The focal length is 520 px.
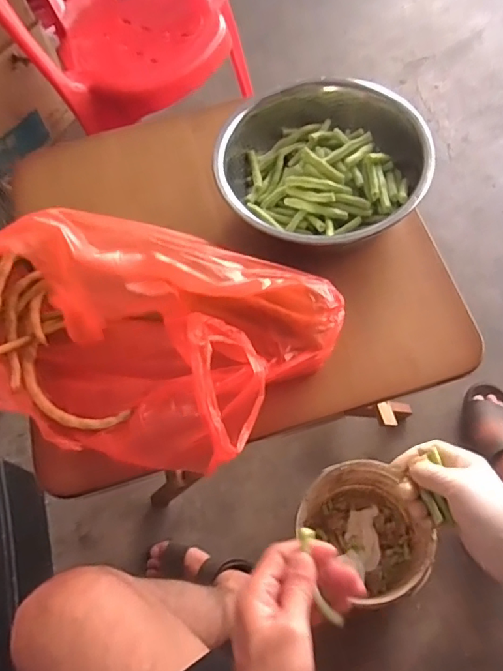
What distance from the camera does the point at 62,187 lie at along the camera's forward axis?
71.2 centimetres

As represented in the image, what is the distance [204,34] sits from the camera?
44.94 inches

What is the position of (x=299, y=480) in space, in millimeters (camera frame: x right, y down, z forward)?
(90, 272, 955)

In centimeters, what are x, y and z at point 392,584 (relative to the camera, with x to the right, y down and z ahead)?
(23.7, 41.9, 83.8)

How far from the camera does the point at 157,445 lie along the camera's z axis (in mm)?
478

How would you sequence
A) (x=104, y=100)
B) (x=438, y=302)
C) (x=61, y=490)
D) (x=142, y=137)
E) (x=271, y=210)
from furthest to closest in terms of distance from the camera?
(x=104, y=100)
(x=142, y=137)
(x=271, y=210)
(x=438, y=302)
(x=61, y=490)

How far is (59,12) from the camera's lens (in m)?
1.186

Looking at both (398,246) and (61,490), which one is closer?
(61,490)

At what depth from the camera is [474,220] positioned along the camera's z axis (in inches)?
48.84

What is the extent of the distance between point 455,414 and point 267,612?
67.5 centimetres

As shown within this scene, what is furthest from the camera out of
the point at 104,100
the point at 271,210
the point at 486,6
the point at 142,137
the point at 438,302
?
the point at 486,6

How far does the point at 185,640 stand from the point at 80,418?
23.2 centimetres

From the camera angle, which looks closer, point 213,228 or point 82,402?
point 82,402

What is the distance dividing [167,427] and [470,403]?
666mm

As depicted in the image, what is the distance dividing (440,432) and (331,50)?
1245 mm

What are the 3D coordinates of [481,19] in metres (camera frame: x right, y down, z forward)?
(0.704, -0.961, 1.551)

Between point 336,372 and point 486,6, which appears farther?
point 486,6

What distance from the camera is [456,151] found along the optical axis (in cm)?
127.5

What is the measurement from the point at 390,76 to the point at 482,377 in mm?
956

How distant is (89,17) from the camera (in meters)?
1.226

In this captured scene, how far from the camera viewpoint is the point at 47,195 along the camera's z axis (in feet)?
2.290

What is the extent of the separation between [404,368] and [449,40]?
139.5 centimetres

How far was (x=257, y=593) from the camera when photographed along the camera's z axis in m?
0.381
